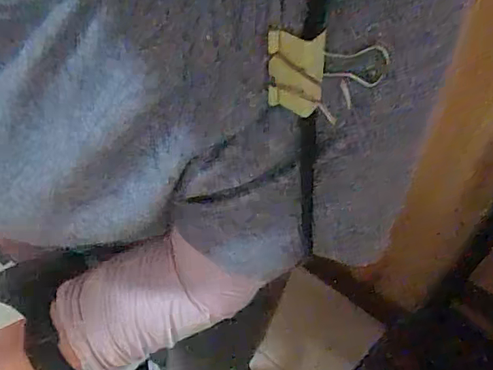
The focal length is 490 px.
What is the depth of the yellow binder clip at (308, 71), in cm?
15.4
